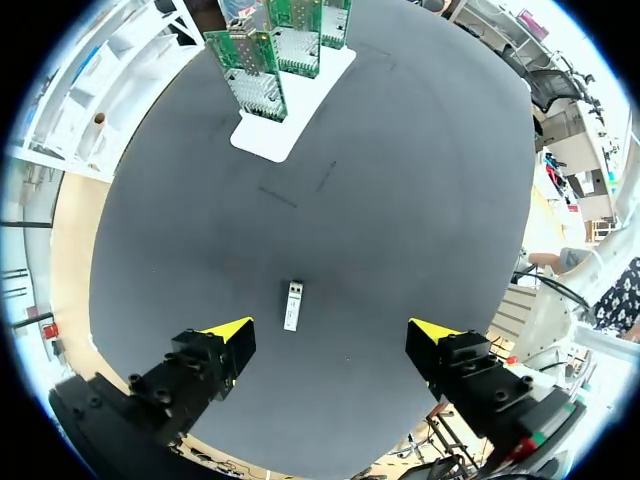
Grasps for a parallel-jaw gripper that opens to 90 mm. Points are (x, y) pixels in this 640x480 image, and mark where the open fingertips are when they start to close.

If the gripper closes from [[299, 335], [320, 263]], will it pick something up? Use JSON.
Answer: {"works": false, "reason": "slips"}

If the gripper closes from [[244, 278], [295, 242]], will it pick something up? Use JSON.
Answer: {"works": false, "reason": "misses"}

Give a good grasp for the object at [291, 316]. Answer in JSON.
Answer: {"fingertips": [[278, 303], [310, 309]]}

